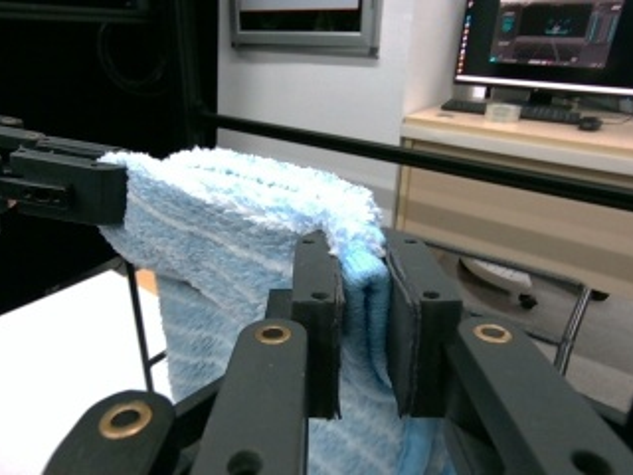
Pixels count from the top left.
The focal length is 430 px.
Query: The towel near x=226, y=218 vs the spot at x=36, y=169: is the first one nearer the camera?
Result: Yes
